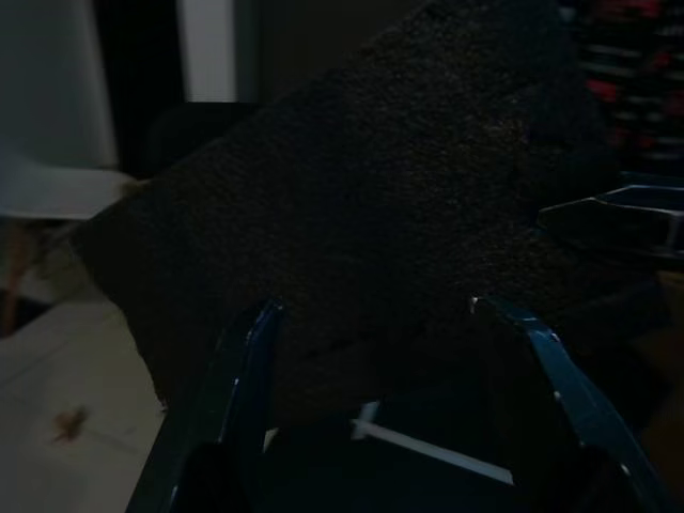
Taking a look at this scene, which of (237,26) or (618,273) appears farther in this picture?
(237,26)

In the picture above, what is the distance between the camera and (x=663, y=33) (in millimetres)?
1010

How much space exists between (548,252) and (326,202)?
0.296ft

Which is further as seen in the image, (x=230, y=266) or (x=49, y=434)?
(x=49, y=434)

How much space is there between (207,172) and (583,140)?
0.154 meters

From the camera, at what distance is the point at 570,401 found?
7.1cm

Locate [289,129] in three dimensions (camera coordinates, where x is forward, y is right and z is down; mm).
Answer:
(185, -25, -52)

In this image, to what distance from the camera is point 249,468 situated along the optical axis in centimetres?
7.5

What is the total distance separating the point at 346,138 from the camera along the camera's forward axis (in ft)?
0.583

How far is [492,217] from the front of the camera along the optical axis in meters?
0.167

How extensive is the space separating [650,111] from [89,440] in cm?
151.3

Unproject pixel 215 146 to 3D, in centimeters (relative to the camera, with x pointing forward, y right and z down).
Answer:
(19.6, -5.9, -4.8)

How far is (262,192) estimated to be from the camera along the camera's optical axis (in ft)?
0.642

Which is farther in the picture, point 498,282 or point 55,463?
point 55,463

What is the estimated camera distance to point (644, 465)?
6.4cm

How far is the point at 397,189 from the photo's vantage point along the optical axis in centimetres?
17.6

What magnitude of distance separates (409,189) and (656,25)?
1192 millimetres

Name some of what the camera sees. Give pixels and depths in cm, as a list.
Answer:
- sheet (353, 214): 18.4 cm
